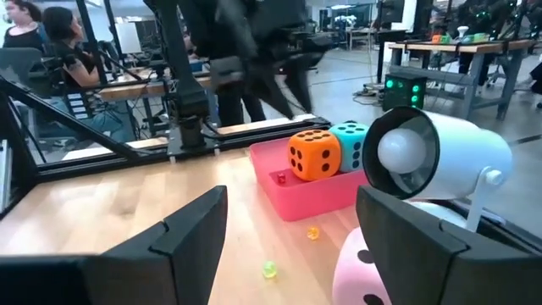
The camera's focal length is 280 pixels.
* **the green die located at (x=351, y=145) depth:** 51.6 centimeters
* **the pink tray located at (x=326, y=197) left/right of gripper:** right
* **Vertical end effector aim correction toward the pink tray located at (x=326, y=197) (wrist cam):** down
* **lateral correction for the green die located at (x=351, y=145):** right
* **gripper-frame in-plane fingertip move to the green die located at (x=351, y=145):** right: 14.0 centimeters; down: 11.7 centimeters
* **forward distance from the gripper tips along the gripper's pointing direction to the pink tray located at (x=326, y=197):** 27.8 centimeters
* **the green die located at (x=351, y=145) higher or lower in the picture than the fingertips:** higher
